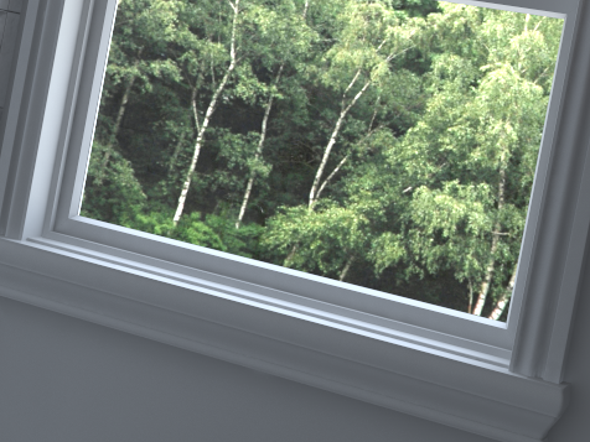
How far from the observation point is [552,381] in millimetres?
1481

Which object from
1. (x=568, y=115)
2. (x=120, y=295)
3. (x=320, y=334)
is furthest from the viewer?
(x=120, y=295)

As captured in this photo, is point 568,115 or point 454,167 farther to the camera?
point 454,167

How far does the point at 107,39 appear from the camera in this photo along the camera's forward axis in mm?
1884

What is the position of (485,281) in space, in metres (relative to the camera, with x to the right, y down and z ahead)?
(2.35, 0.76, 13.55)

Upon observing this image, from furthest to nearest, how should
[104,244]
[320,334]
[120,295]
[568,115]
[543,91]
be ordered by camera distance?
1. [543,91]
2. [104,244]
3. [120,295]
4. [320,334]
5. [568,115]

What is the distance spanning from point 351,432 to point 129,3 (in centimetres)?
1304

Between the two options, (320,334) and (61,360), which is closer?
(320,334)

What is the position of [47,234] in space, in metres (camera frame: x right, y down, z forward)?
(-0.41, 0.02, 1.91)

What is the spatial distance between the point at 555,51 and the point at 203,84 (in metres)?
4.51

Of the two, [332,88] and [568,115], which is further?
[332,88]

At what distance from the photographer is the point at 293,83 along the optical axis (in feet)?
46.1

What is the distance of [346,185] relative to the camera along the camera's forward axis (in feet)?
45.7

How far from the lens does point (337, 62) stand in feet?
46.1

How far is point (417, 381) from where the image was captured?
155cm

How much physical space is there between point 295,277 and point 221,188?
12.3 meters

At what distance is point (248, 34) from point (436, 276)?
3.92 m

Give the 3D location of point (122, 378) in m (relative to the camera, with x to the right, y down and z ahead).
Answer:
(-0.27, 0.25, 1.82)

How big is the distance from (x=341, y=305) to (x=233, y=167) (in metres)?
12.4

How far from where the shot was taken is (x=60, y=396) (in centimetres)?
188

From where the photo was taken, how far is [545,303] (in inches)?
58.3

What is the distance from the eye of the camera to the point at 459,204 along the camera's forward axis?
45.0 ft

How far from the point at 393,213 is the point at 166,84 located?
10.8 feet
